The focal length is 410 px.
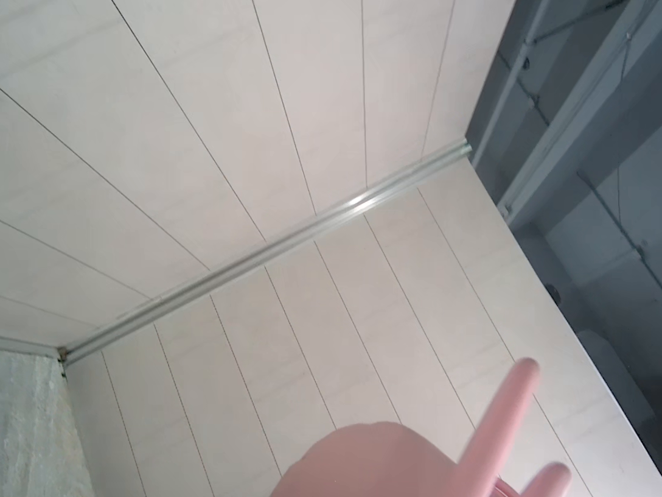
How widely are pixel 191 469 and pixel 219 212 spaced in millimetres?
470

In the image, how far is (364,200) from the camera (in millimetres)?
892

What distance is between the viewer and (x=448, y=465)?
0.081 metres

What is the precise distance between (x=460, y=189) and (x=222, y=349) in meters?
0.602

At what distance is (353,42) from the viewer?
1.790 feet

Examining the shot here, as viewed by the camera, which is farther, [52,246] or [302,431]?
[302,431]

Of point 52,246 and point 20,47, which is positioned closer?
point 20,47

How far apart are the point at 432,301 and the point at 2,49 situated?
0.721 meters

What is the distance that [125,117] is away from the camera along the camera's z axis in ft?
1.589

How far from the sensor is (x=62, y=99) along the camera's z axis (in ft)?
1.429

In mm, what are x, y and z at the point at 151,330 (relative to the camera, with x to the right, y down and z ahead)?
(-383, 167, 869)

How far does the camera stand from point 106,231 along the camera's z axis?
63.0 cm

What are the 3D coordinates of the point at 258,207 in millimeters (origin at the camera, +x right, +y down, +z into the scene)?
(-134, -66, 762)

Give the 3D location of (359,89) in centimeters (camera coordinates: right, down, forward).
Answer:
(4.2, -21.5, 62.1)

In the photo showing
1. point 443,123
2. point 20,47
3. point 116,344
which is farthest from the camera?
point 116,344

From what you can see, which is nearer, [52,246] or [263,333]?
[52,246]

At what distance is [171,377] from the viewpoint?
0.834 m

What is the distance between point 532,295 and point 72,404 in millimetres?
966

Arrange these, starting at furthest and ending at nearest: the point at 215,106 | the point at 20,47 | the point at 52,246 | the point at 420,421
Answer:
1. the point at 420,421
2. the point at 52,246
3. the point at 215,106
4. the point at 20,47

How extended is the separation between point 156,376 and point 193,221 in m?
0.346

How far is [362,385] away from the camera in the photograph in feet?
2.597

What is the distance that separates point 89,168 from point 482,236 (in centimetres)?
71.1

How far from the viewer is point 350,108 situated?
651 millimetres
